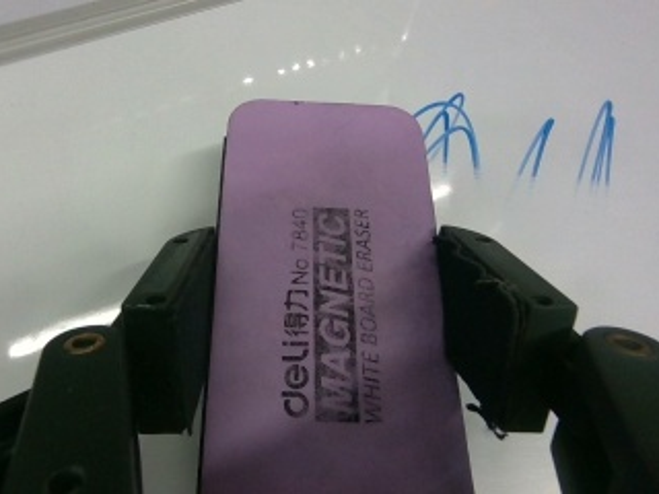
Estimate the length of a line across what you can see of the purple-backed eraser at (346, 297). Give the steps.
Physical size ≈ 4.3 cm
Endpoints: (217, 297), (439, 297)
Size in the image = 439 − 217 = 222 px
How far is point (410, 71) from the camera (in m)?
0.16
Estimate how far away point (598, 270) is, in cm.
13.1
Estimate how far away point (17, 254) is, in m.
0.12
